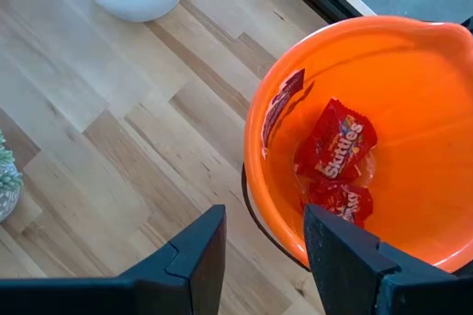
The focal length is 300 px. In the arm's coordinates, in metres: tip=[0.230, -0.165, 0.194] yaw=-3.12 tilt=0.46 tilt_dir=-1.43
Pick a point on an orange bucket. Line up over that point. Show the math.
Orange bucket: pixel (456, 118)
Where the gripper would land: (265, 207)
Error right in the picture: about 0.135 m
Error up in the picture: about 0.062 m
Picture right, in the arm's axes = (cos(yaw), sin(yaw)) = (cos(-3.12), sin(-3.12)) = (-1.000, -0.022)
Picture up, in the arm's axes = (-sin(yaw), cos(yaw)) = (0.022, -1.000)
Move = error right * picture right + error up * picture up = 0.135 * (-1.000, -0.022) + 0.062 * (0.022, -1.000) = (-0.134, -0.065) m
New position = tip + move = (0.230, -0.165) + (-0.134, -0.065) = (0.096, -0.230) m
Length of the move = sqrt((-0.134)^2 + (-0.065)^2) = 0.149 m
Already lined up (within 0.02 m)? 0.149 >= 0.02, so no
